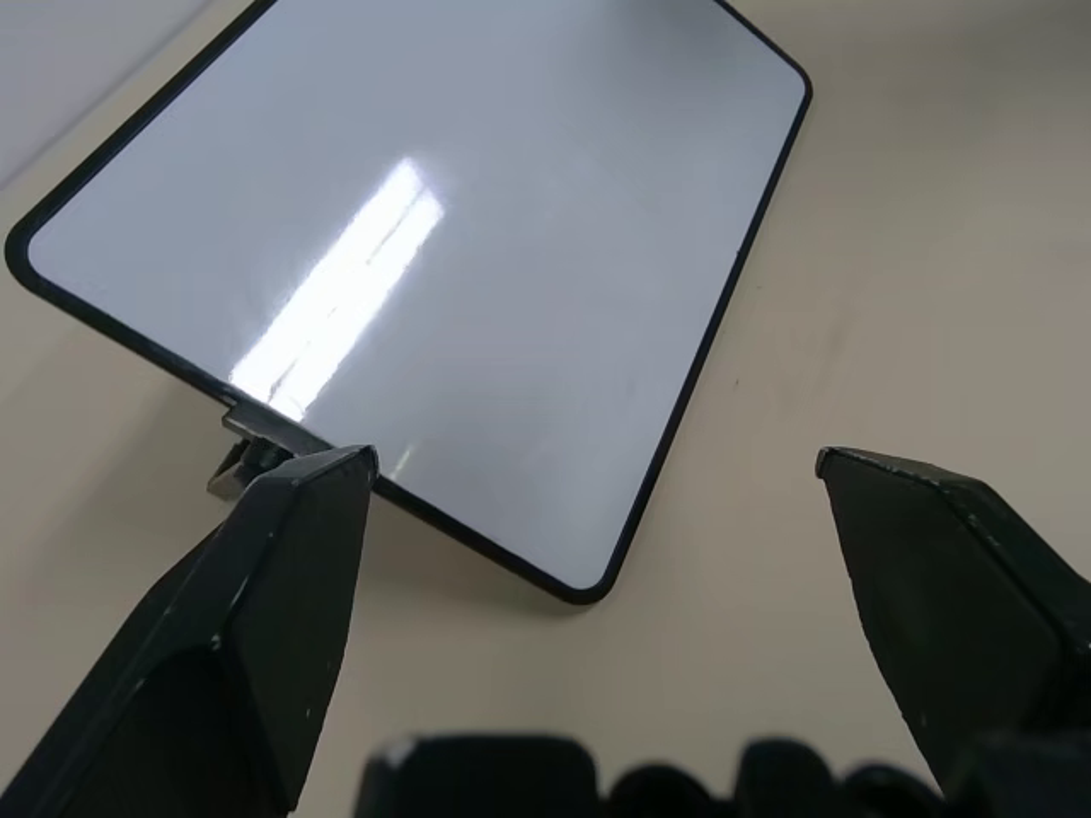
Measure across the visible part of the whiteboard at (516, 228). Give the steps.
Physical span ≈ 19.6 cm
Opposite edges: (209, 50), (709, 340)
Apparent span = √((709 − 209)² + (340 − 50)²) = 578 px
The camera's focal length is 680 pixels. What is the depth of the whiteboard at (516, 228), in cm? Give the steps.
Distance from the camera = focal length × physical span ÷ apparent span = 680 × 19.6 ÷ 578 = 23.1 cm
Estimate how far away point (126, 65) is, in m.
0.533
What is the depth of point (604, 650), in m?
0.214
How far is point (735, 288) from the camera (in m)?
0.275
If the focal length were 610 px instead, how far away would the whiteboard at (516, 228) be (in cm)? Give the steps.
Distance from the camera = focal length × physical span ÷ apparent span = 610 × 19.6 ÷ 578 = 20.7 cm
